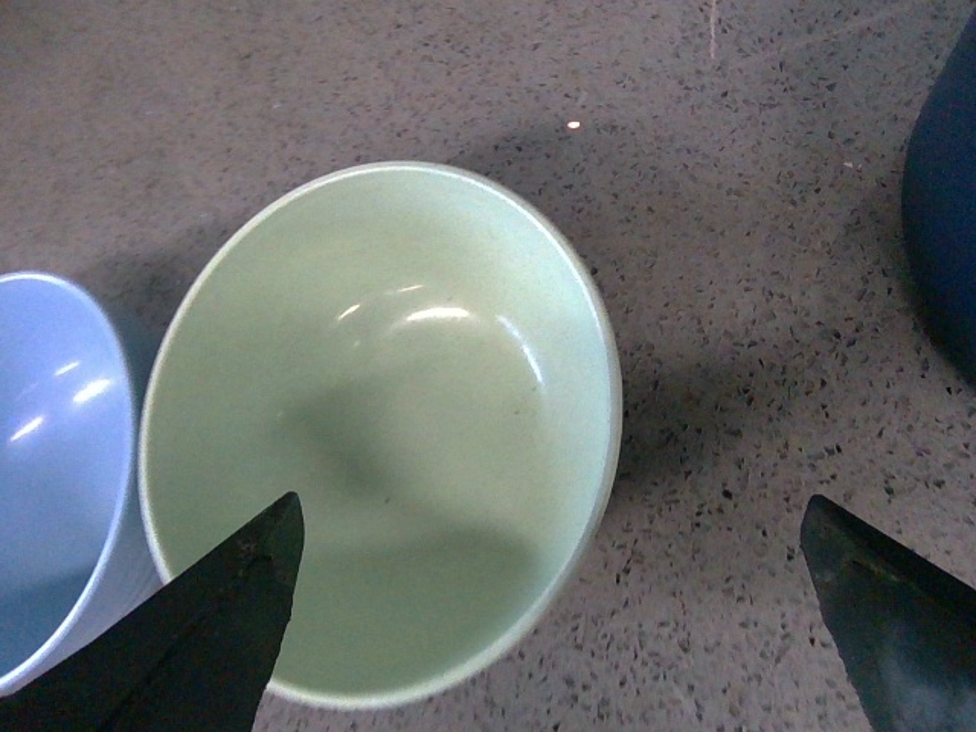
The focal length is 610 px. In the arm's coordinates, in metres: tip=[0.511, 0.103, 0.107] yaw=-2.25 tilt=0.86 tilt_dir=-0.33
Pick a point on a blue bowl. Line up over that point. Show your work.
Blue bowl: pixel (54, 459)
Going straight down, the gripper lands at: (611, 522)
Error right in the picture ≈ -0.210 m
Error up in the picture ≈ 0.021 m
Picture right, in the arm's axes = (cos(yaw), sin(yaw)) = (cos(-2.25), sin(-2.25)) = (-0.628, -0.778)
Picture up, in the arm's axes = (-sin(yaw), cos(yaw)) = (0.778, -0.628)
Move = error right · picture right + error up · picture up = -0.210 · (-0.628, -0.778) + 0.021 · (0.778, -0.628) = (0.148, 0.150) m
Goal = tip + move = (0.511, 0.103) + (0.148, 0.150) = (0.659, 0.253) m
Distance to move = √(0.148² + 0.150²) = 0.211 m
Lined up already (within 0.02 m)? 0.211 ≥ 0.02, so no
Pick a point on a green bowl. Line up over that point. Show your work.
Green bowl: pixel (382, 427)
Going straight down, the gripper lands at: (611, 522)
Error right in the picture ≈ -0.070 m
Error up in the picture ≈ 0.028 m
Picture right, in the arm's axes = (cos(yaw), sin(yaw)) = (cos(-2.25), sin(-2.25)) = (-0.628, -0.778)
Picture up, in the arm's axes = (-sin(yaw), cos(yaw)) = (0.778, -0.628)
Move = error right · picture right + error up · picture up = -0.070 · (-0.628, -0.778) + 0.028 · (0.778, -0.628) = (0.066, 0.037) m
Goal = tip + move = (0.511, 0.103) + (0.066, 0.037) = (0.577, 0.140) m
Distance to move = √(0.066² + 0.037²) = 0.076 m
Lined up already (within 0.02 m)? 0.076 ≥ 0.02, so no
